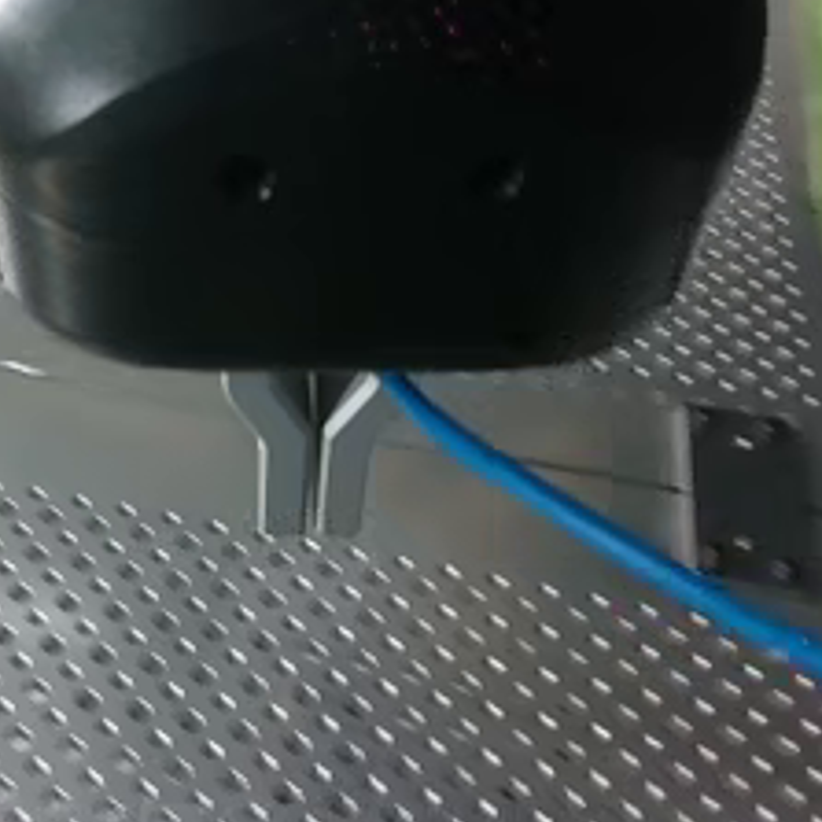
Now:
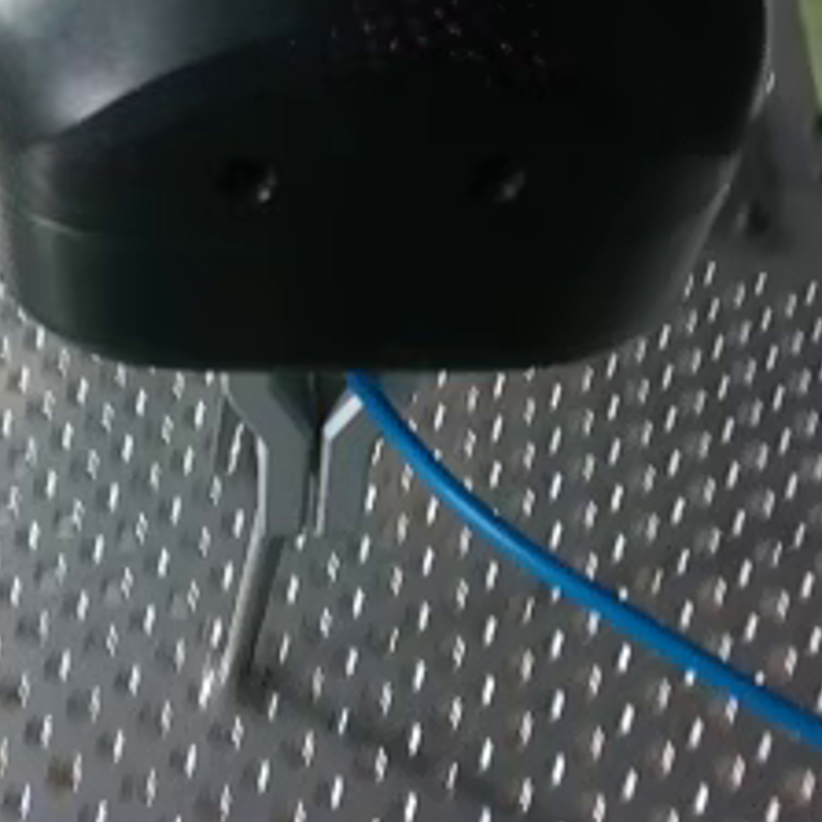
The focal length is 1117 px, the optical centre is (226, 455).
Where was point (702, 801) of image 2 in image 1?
out of view
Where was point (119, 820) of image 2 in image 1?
out of view
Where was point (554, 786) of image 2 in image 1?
out of view
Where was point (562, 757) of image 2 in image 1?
out of view
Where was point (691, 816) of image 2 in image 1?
out of view
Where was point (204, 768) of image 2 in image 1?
out of view
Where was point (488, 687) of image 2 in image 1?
out of view
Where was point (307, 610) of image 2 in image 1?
out of view
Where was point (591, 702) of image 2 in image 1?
out of view
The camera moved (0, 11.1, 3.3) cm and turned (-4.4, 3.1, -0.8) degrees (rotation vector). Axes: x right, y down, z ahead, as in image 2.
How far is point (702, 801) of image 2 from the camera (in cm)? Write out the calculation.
Match in image 1: out of view, so can't triangulate
Depth by eye: about 31.0 cm
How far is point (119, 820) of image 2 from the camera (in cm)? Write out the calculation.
Match in image 1: out of view, so can't triangulate
Depth by eye: about 29.2 cm
